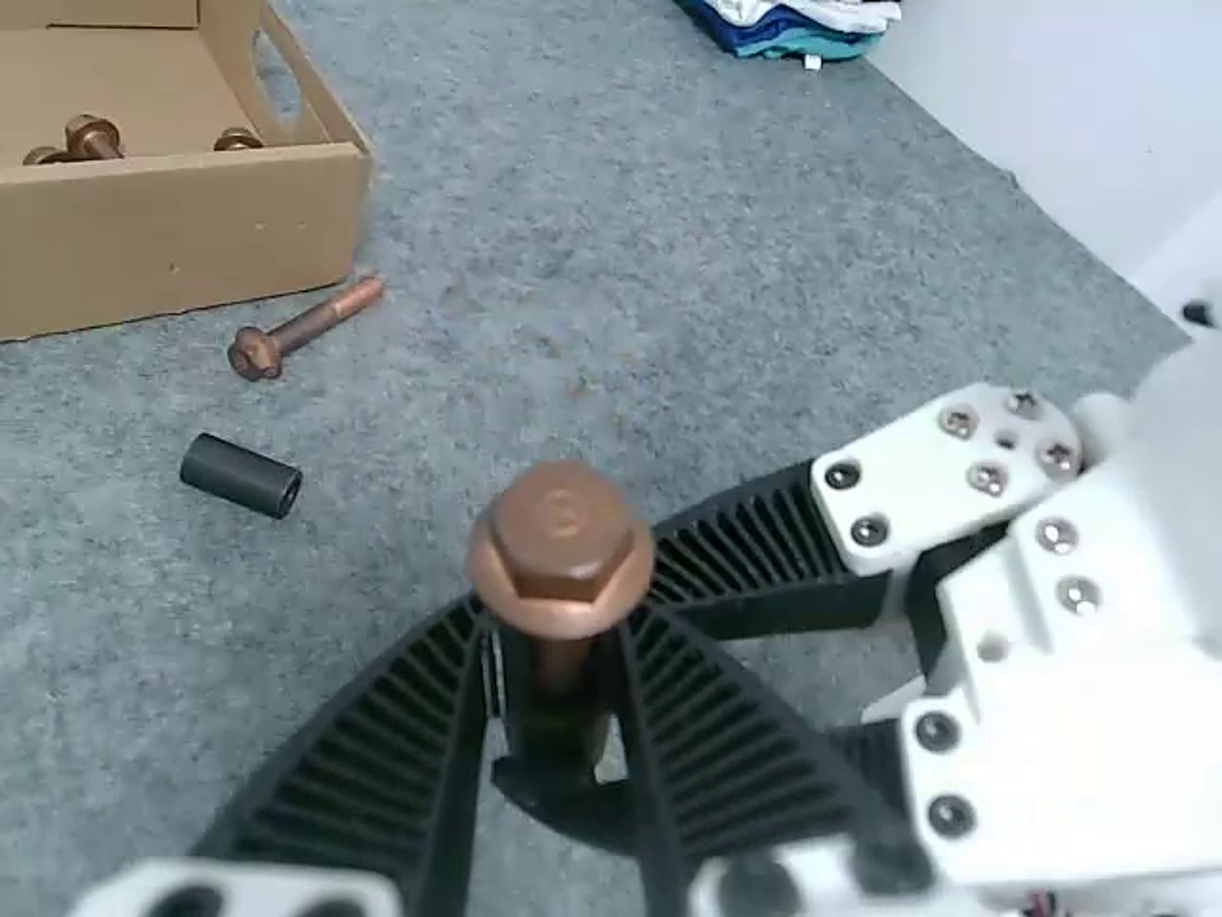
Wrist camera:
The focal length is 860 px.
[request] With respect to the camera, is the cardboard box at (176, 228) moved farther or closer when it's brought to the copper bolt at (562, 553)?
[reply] closer
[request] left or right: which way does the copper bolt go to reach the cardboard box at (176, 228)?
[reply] left
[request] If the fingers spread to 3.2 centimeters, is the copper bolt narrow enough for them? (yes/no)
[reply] Yes
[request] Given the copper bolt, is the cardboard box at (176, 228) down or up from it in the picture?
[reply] up
